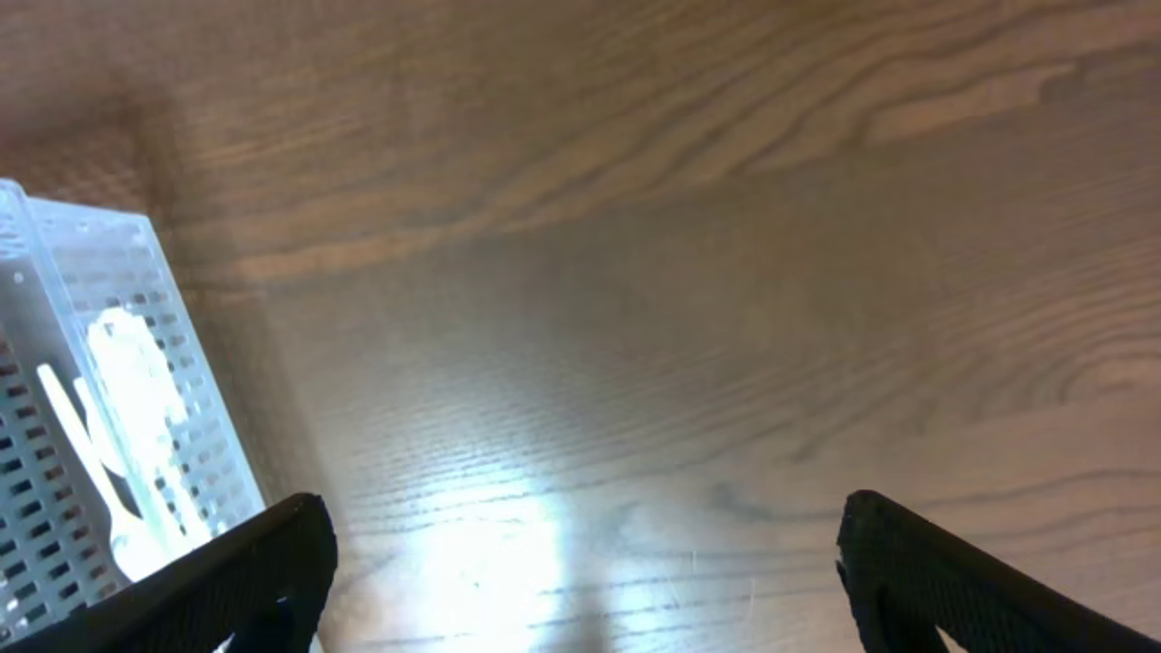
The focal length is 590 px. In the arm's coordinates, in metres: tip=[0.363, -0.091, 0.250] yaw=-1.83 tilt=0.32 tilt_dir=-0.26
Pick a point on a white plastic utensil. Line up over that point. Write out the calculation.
White plastic utensil: pixel (138, 554)
Going straight down, the gripper lands at: (578, 336)
Error right in the image ≈ -0.277 m
Error up in the image ≈ -0.140 m
Image right, in the arm's axes = (cos(yaw), sin(yaw)) = (cos(-1.83), sin(-1.83)) = (-0.256, -0.967)
Image up, in the arm's axes = (-sin(yaw), cos(yaw)) = (0.967, -0.256)
Move = error right × image right + error up × image up = -0.277 × (-0.256, -0.967) + (-0.140) × (0.967, -0.256) = (-0.064, 0.304) m
Goal = tip + move = (0.363, -0.091) + (-0.064, 0.304) = (0.299, 0.213) m
Length of the move = √((-0.064)² + 0.304²) = 0.311 m
Lined up before the move (within 0.02 m)? 0.311 ≥ 0.02, so no
